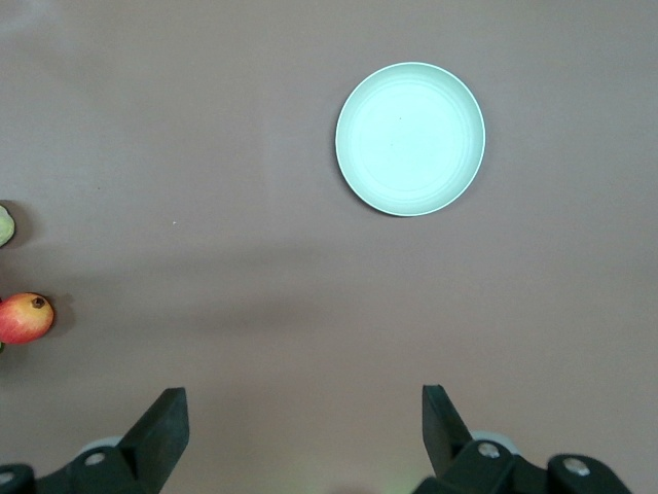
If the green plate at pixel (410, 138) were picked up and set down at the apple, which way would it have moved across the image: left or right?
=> left
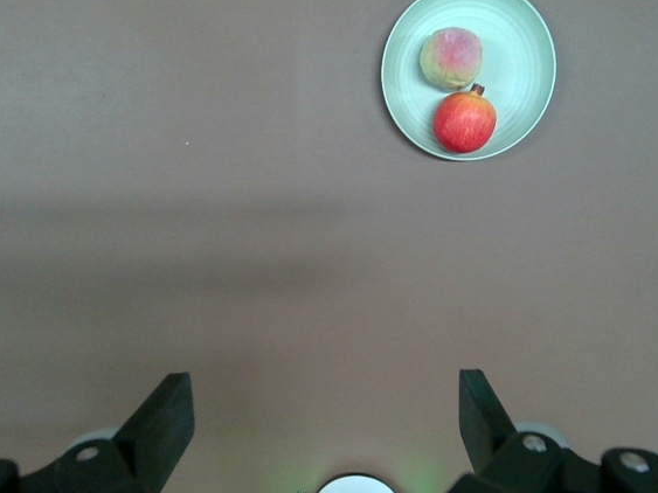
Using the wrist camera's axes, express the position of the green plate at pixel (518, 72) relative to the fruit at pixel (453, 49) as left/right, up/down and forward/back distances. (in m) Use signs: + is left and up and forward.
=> (-0.100, -0.009, +0.059)
